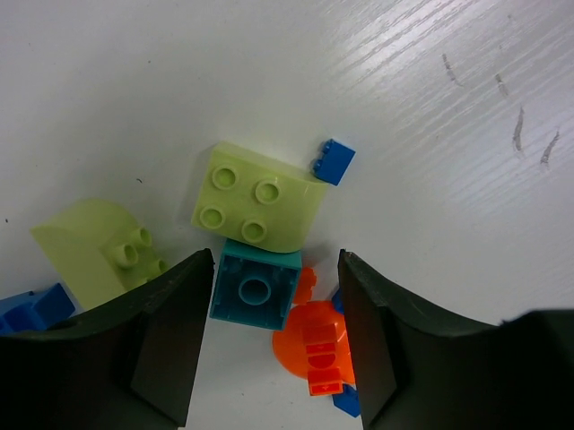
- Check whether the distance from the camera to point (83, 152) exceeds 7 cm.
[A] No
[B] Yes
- B
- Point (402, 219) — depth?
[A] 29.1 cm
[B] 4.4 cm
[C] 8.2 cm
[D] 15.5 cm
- D
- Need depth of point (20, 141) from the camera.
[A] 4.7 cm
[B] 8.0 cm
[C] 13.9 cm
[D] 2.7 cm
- C
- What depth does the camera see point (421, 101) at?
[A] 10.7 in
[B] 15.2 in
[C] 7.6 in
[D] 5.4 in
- D
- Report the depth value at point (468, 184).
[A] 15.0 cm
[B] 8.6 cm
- A
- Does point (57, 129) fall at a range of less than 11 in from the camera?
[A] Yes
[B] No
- A
